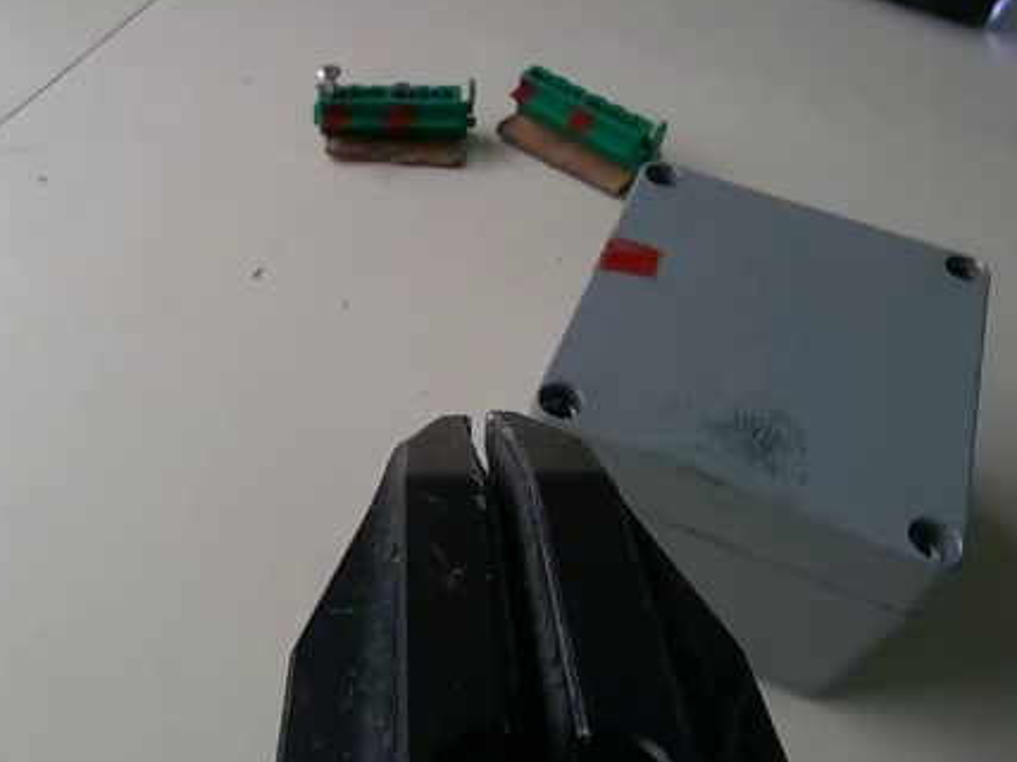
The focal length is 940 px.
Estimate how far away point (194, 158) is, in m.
0.29
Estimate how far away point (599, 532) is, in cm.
7.2
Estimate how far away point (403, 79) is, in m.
0.32
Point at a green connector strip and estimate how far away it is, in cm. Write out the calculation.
Pixel: (625, 139)
Endpoints: (518, 88), (661, 152)
Span in the image = sqrt((661 - 518)^2 + (152 - 88)^2) = 157 px
True span ≈ 4.8 cm
Distance from the camera = focal length * true span / span in the image = 940 * 4.8 / 157 = 28.7 cm
